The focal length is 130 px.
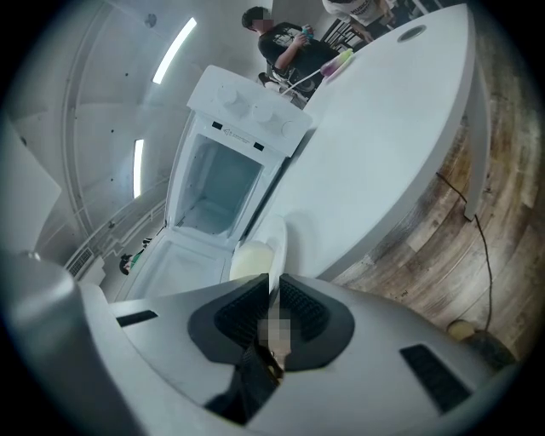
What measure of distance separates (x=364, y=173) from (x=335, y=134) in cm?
10.8

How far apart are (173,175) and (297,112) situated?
0.32 m

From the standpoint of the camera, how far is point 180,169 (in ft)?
0.86

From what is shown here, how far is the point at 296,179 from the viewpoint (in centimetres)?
22.9

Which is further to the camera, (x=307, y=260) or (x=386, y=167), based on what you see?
(x=307, y=260)

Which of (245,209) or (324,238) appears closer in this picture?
(324,238)

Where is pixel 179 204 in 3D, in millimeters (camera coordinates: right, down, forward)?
(-271, -20, 315)

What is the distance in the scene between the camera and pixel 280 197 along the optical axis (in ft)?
0.88

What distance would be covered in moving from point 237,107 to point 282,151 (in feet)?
0.40

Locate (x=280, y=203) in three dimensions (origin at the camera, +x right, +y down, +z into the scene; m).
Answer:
(0.013, -0.018, 0.255)

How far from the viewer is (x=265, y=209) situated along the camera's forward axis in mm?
328

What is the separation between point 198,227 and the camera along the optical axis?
40.7 centimetres

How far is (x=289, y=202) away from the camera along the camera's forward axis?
22.0cm

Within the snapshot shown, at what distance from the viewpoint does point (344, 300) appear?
0.195ft

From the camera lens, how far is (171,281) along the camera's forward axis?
0.24 m

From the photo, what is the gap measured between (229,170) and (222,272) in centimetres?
39.3

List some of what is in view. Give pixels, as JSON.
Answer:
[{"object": "plate", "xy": [278, 240]}]

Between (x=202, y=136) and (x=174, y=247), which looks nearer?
(x=202, y=136)
